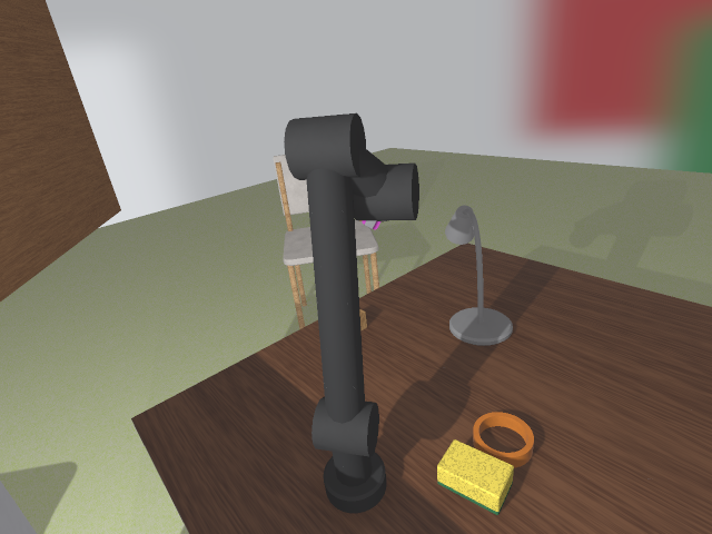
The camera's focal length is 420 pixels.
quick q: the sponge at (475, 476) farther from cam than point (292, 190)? nope
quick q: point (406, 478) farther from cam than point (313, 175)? yep
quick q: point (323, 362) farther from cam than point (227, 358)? nope
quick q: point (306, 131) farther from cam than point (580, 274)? nope
